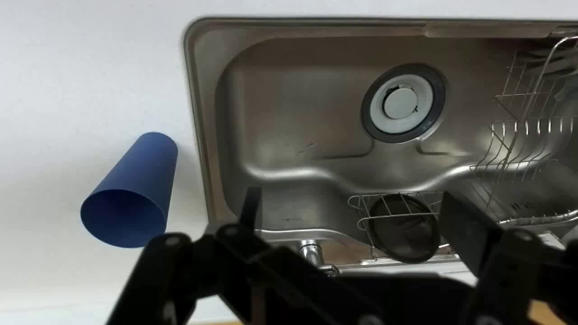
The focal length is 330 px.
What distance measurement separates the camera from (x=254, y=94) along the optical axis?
654 mm

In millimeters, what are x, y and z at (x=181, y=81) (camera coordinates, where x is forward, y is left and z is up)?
(436, 144, 109)

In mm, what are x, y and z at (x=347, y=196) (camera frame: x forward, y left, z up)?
(781, -132, -77)

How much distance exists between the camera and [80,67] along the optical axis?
0.414m

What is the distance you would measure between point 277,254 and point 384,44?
0.628m

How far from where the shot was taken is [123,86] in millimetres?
432

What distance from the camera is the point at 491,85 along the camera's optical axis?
71.1 centimetres

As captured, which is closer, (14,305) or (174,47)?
(174,47)

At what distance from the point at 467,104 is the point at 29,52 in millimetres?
780

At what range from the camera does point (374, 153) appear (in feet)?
2.586

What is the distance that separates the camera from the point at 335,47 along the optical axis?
0.628 metres

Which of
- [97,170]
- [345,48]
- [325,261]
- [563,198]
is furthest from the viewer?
[563,198]

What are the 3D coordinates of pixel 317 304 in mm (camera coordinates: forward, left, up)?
(75, -6, -32)

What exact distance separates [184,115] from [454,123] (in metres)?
0.604

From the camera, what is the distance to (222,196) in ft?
1.892

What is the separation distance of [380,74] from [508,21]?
0.257m

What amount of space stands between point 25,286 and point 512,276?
80.7 centimetres

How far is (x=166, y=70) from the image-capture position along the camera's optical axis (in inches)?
16.78

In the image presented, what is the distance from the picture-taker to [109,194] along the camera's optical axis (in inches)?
16.14

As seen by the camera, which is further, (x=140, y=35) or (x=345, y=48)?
(x=345, y=48)

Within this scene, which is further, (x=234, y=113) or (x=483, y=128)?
(x=483, y=128)

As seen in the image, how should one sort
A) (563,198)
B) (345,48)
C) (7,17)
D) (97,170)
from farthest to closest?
(563,198) > (345,48) > (97,170) > (7,17)

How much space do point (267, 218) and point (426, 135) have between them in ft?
1.380
